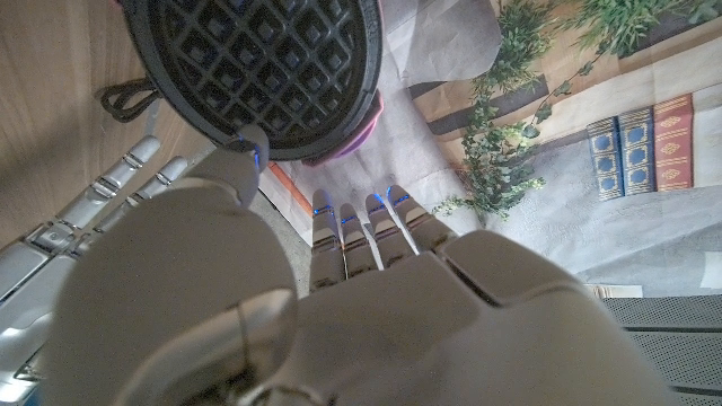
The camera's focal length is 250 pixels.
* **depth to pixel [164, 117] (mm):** 384
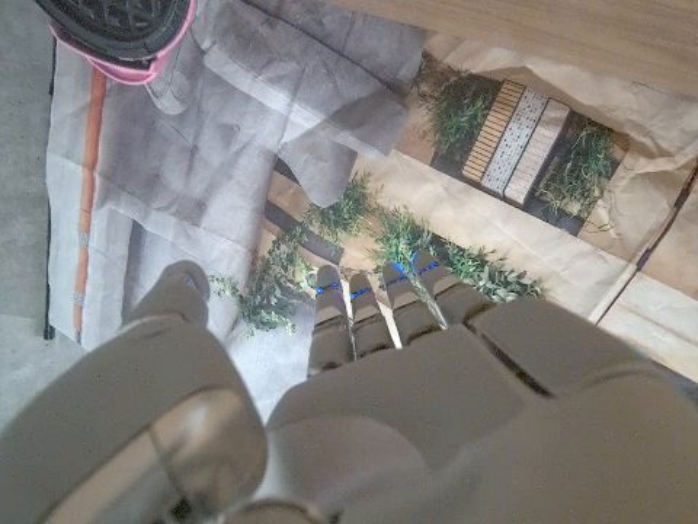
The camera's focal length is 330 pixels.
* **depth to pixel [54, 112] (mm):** 756
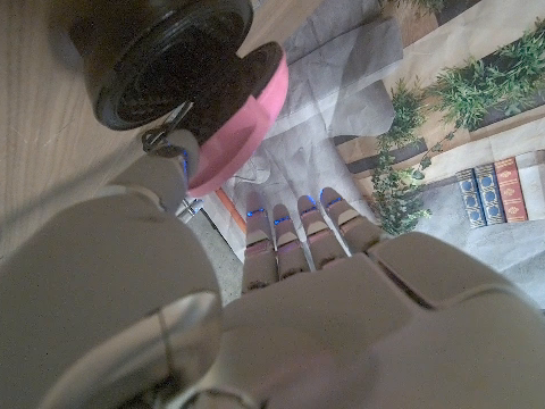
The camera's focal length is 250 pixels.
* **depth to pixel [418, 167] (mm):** 533
